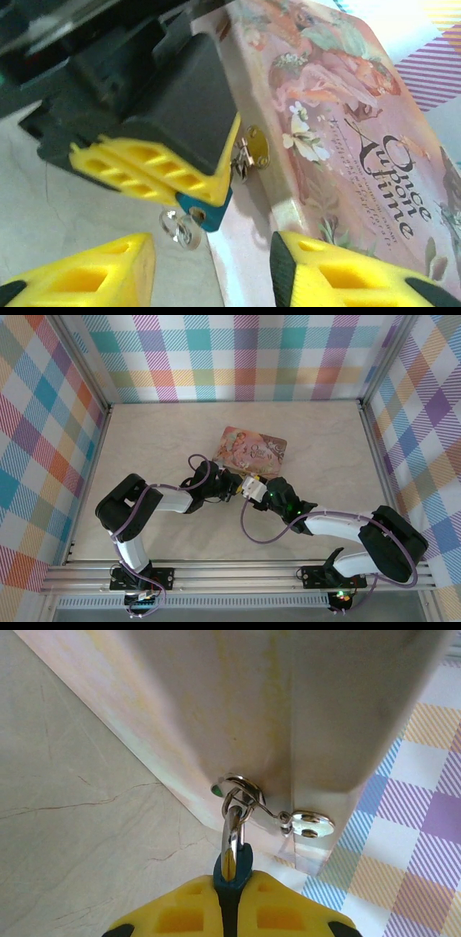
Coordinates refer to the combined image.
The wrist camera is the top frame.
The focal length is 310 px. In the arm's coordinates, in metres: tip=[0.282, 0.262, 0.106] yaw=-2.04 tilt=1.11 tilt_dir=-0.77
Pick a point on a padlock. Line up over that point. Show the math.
Padlock: at (211, 214)
Going straight down, the gripper lands at: (195, 254)
Offset right in the image ≈ 0.013 m
Offset up in the image ≈ 0.020 m
Image right, in the arm's axes = (cos(yaw), sin(yaw)) = (cos(-2.04), sin(-2.04)) = (-0.452, -0.892)
Image up, in the arm's axes = (-sin(yaw), cos(yaw)) = (0.892, -0.452)
Move = offset right * image right + offset up * image up = 0.013 * (-0.452, -0.892) + 0.020 * (0.892, -0.452) = (0.012, -0.021) m
Goal = tip + move = (0.282, 0.262) + (0.012, -0.021) = (0.294, 0.241) m
Length of the move = sqrt(0.012^2 + (-0.021)^2) = 0.024 m
Lined up already (within 0.02 m)? 0.024 >= 0.02, so no
